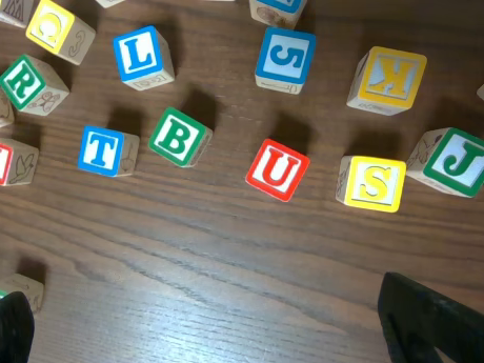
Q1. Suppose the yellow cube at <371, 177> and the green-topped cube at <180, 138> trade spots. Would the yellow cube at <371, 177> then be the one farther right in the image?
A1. no

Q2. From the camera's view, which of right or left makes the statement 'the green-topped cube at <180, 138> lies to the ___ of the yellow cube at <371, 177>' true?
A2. left

